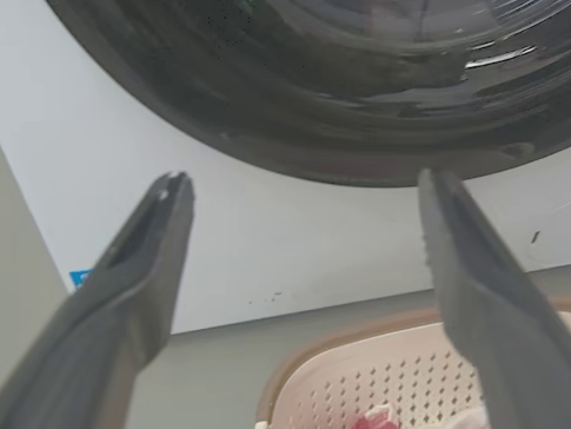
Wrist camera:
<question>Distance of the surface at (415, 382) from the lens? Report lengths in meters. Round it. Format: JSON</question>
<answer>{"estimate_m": 0.50}</answer>
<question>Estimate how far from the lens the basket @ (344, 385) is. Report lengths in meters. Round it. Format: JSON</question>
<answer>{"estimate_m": 0.48}</answer>
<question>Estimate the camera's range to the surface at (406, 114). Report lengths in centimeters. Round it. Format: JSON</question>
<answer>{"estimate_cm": 41}</answer>
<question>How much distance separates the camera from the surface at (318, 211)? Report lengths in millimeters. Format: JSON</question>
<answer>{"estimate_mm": 508}</answer>
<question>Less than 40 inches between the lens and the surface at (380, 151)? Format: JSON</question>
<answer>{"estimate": true}</answer>
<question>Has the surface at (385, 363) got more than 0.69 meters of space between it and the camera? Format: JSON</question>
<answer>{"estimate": false}</answer>
